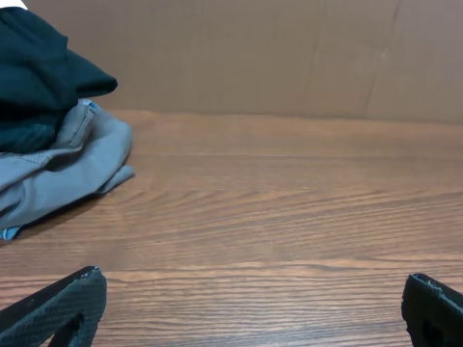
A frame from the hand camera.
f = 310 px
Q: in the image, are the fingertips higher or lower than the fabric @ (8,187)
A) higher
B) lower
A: B)
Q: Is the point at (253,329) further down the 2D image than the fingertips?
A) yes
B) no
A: A)
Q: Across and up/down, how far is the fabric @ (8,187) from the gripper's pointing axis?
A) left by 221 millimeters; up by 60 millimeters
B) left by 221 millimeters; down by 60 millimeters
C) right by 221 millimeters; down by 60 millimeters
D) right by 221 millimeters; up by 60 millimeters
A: B)
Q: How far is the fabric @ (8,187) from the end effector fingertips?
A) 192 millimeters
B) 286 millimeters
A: B)
